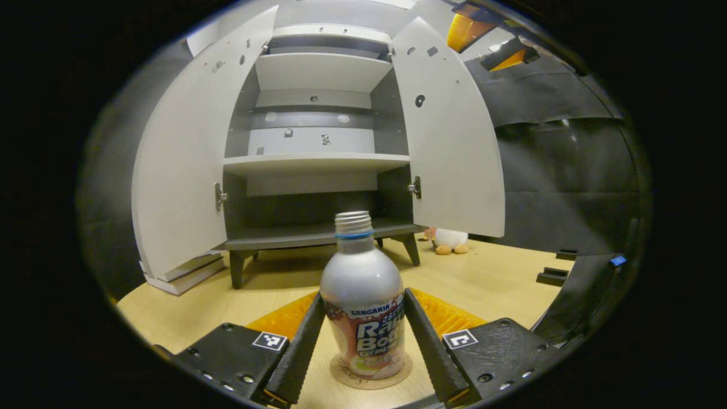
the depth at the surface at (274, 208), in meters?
0.589
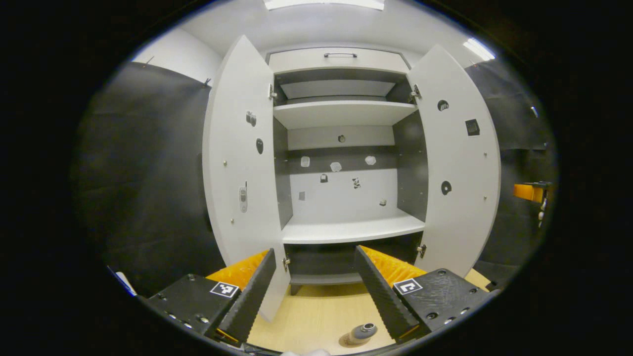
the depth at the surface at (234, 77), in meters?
0.192
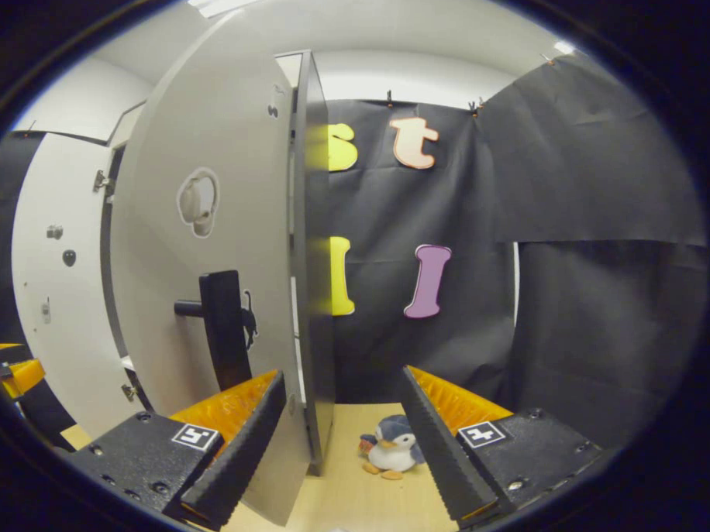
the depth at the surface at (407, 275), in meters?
0.881
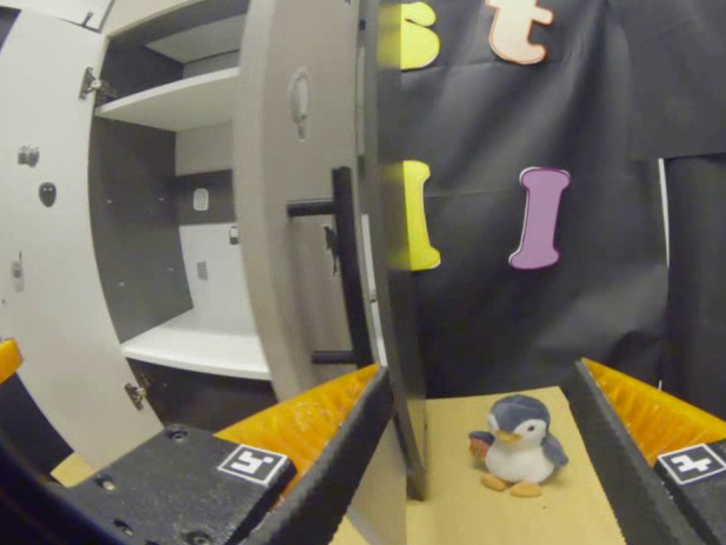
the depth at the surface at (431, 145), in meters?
0.891
